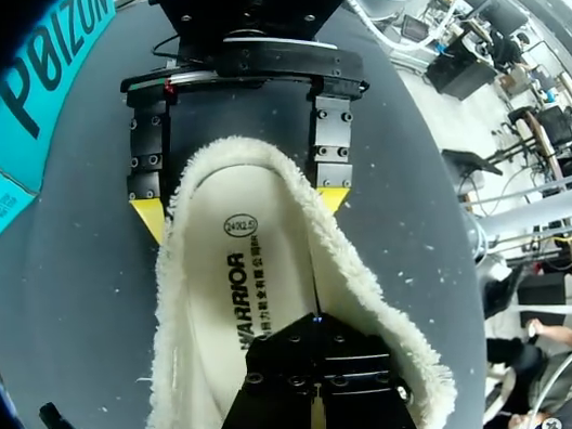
The actual distance between pixel (473, 155) and pixel (341, 130) is close to 89.1 cm.
Measured point to point, pixel (316, 235) and pixel (208, 195) are 5.8 cm apart.
Between pixel (234, 209) and pixel (473, 155), the one that comes first in depth is pixel (234, 209).
Taking depth into account, pixel (147, 229) and pixel (252, 98) are 12.8 cm apart.
Pixel (252, 98) is farther from the camera than pixel (341, 130) by 5.4 cm.
Relative to the camera, pixel (147, 229) sits at a depth of 13.0 cm.
Pixel (316, 235) is at a depth of 9.9 cm.
